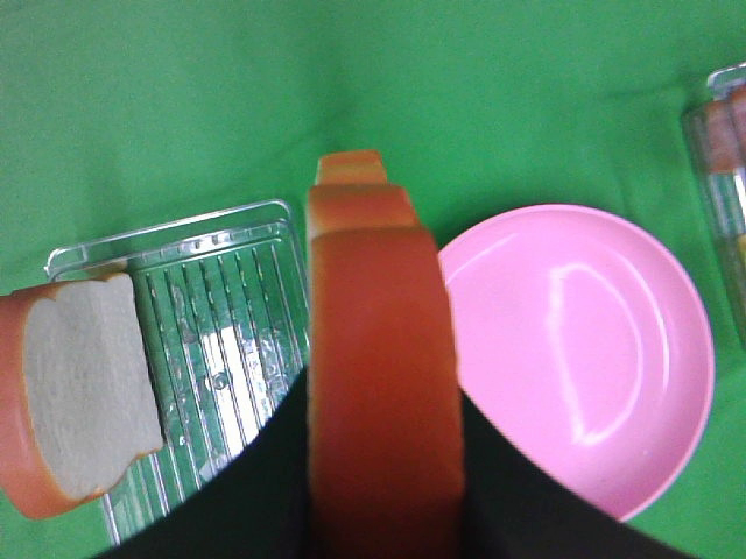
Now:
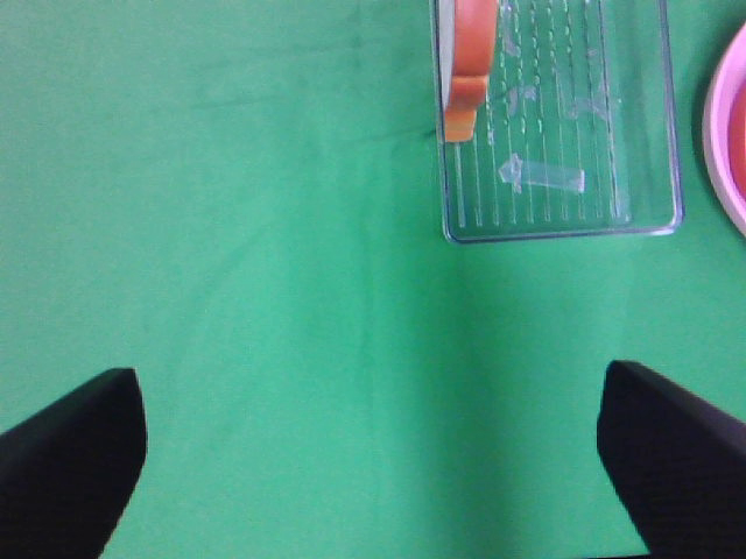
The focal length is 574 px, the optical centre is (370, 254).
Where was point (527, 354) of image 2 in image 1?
out of view
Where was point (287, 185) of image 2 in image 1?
out of view
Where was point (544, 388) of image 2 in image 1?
out of view
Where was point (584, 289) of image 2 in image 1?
out of view
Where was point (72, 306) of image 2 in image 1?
out of view
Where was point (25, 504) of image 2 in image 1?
on the gripper
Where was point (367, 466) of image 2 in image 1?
out of view
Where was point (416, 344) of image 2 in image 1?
out of view
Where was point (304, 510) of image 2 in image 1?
out of view
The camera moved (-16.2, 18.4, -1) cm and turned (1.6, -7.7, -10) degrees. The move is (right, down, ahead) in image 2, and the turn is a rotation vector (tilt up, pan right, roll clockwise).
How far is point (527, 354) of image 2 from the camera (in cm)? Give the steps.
Same point in image 1: out of view, so can't triangulate
Depth ~ 37.3 cm
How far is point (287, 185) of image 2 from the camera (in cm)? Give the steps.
Same point in image 1: out of view, so can't triangulate
Depth ~ 38.2 cm
